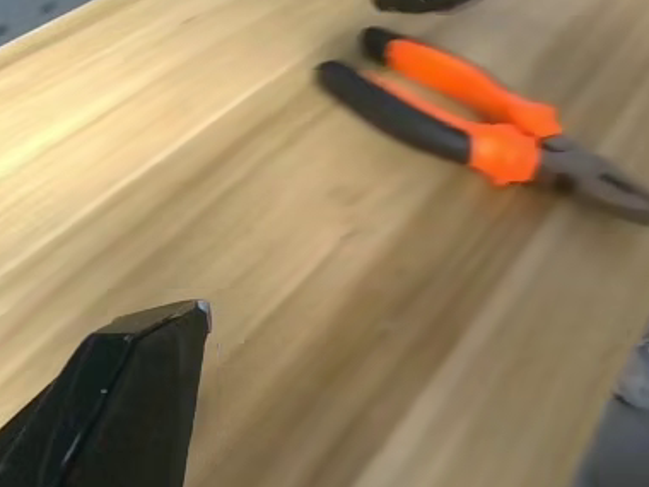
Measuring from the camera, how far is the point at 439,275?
24.6cm

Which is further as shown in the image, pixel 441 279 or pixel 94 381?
pixel 441 279

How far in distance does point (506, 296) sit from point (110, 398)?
19.2 centimetres

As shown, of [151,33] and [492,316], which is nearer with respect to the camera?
[492,316]

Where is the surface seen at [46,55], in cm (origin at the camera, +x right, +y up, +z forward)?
(-11.9, 8.1, 30.0)

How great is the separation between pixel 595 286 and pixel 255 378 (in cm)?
13.2

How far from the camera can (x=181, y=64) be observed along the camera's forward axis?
0.306 metres

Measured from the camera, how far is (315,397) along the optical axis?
0.697 ft

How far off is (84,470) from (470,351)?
178 millimetres

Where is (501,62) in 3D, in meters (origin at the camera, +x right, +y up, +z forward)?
(0.088, 0.090, 0.331)

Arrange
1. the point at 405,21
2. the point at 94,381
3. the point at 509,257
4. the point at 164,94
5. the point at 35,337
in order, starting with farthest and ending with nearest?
the point at 405,21, the point at 164,94, the point at 509,257, the point at 35,337, the point at 94,381

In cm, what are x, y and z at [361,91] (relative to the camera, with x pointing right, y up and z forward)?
(1.6, 6.4, 28.6)

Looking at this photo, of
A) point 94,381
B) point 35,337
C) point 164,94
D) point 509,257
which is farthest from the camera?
point 164,94

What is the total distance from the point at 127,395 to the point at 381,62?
0.269m

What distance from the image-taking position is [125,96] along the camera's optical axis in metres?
0.289

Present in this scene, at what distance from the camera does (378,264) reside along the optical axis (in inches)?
9.71

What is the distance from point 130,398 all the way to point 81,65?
25.5cm

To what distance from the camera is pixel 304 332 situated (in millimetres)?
226

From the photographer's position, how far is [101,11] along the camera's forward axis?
32.1cm

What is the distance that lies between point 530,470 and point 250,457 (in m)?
0.086

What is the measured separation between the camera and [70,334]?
22.0 cm

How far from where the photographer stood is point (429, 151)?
0.278 m

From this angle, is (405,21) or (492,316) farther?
(405,21)
